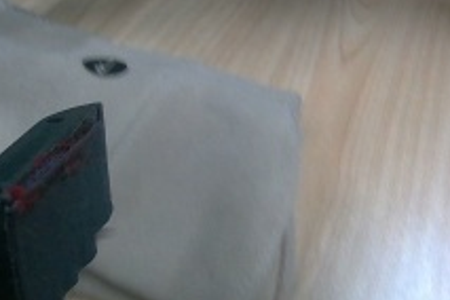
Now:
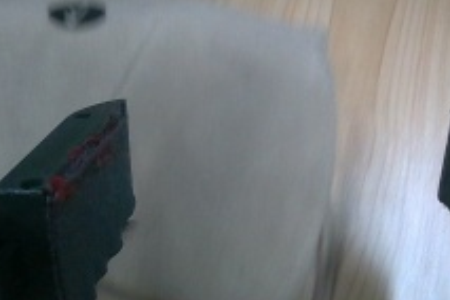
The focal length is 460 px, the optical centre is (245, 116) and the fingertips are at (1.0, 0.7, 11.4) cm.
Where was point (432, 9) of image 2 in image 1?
[397, 84]
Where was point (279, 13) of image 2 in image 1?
[267, 81]
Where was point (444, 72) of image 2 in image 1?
[401, 138]
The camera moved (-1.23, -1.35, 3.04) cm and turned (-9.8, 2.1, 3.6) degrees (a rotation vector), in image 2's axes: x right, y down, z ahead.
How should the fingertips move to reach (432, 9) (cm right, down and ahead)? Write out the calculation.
Same point in image 1: (397, 84)
Lens distortion: small
With the camera's turn undone = (397, 84) rotated by (9.8, -2.1, -3.6) degrees = (378, -5)
Parallax in x = 378 - 432 = -54 px
Pixels from centre = 378 - 245 = 133 px
Depth = (focal length × move right - pixels from centre × move ahead) / parallax = (460 × (-1.23) - 133 × 3.04) / (-54) = (-565.8 - 404.32) / (-54) = -970.12 / (-54) = 18.0 cm
Right of the camera = (x - centre x) × depth / focal length = (432 - 245) × 18.0 / 460 = 7.3 cm
Down from the camera = (y - centre y) × depth / focal length = (9 - 116) × 18.0 / 460 = -4.2 cm
Offset = (right, down, depth) - fingertips = (7.3, -4.2, 18.0) - (1.0, 0.7, 11.4) = (6.3, -4.9, 6.6) cm
If I closed now, would that point be between the fingertips? no
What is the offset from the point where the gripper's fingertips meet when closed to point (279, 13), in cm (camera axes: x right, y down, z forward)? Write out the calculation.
Same point in image 1: (267, 81)
Lens distortion: small
With the camera's turn undone = (267, 81) rotated by (9.8, -2.1, -3.6) degrees = (246, -1)
Parallax in x = 246 - 279 = -33 px
Pixels from centre = 246 - 245 = 1 px
Depth = (focal length × move right - pixels from centre × move ahead) / parallax = (460 × (-1.23) - 1 × 3.04) / (-33) = (-565.8 - 3.04) / (-33) = -568.84 / (-33) = 17.2 cm
Right of the camera = (x - centre x) × depth / focal length = (279 - 245) × 17.2 / 460 = 1.3 cm
Down from the camera = (y - centre y) × depth / focal length = (13 - 116) × 17.2 / 460 = -3.9 cm
Offset = (right, down, depth) - fingertips = (1.3, -3.9, 17.2) - (1.0, 0.7, 11.4) = (0.3, -4.6, 5.8) cm
If I closed now, would that point be between the fingertips? no
